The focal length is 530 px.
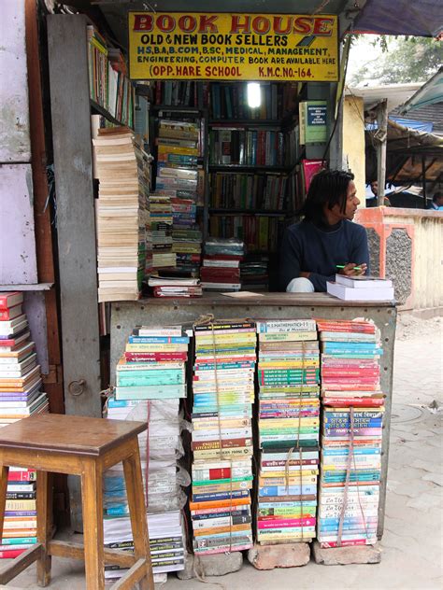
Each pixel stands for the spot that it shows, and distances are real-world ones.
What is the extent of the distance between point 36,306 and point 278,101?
129 inches

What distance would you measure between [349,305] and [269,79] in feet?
4.35

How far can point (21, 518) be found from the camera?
7.68 feet

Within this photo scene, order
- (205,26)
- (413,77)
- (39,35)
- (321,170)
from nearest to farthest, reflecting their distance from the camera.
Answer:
(39,35) → (205,26) → (321,170) → (413,77)

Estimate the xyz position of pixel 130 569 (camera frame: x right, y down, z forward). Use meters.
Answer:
(-0.32, 0.97, 1.85)

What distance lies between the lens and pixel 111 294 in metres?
2.29

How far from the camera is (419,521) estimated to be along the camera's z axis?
8.56 feet

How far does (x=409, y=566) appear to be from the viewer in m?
2.22

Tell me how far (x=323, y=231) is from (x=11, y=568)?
7.98ft

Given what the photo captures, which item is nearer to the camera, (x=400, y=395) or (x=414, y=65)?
(x=400, y=395)

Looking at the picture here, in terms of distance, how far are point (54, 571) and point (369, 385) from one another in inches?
60.8

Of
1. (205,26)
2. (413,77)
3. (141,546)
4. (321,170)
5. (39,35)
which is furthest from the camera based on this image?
(413,77)

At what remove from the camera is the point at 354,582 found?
6.96ft

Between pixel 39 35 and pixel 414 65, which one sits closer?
pixel 39 35

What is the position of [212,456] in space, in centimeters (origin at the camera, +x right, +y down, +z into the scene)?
(-4, 68, 222)

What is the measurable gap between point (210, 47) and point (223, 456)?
2055 millimetres

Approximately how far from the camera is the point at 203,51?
109 inches

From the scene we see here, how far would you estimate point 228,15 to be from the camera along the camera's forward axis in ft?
9.03

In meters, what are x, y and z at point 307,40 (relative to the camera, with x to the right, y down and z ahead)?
(0.46, -1.37, 2.83)

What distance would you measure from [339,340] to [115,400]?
3.17ft

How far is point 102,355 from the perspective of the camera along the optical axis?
8.21ft

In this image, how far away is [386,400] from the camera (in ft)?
7.92

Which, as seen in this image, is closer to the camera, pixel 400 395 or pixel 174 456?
pixel 174 456
